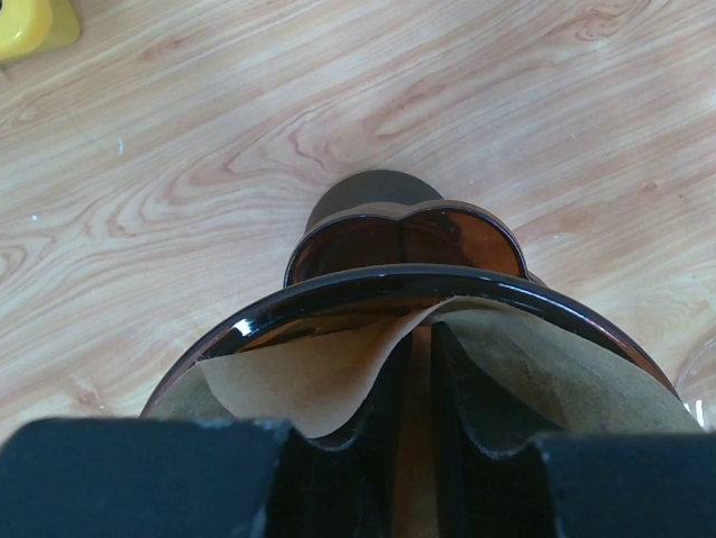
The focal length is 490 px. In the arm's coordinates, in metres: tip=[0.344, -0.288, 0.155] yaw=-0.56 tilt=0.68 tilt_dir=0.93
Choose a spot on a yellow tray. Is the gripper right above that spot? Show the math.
Yellow tray: pixel (33, 26)
Where the gripper would land: (400, 250)
Offset right in the image: about -0.151 m
Offset up in the image: about 0.101 m
Image right, in the arm's axes = (cos(yaw), sin(yaw)) = (cos(-0.56), sin(-0.56)) = (0.847, -0.531)
Image up, in the arm's axes = (-sin(yaw), cos(yaw)) = (0.531, 0.847)
Move = offset right * image right + offset up * image up = -0.151 * (0.847, -0.531) + 0.101 * (0.531, 0.847) = (-0.074, 0.166) m
Target = tip + move = (0.344, -0.288) + (-0.074, 0.166) = (0.270, -0.122) m
Length of the move = sqrt((-0.074)^2 + 0.166^2) = 0.182 m
Lined up (within 0.02 m)? 0.182 >= 0.02, so no
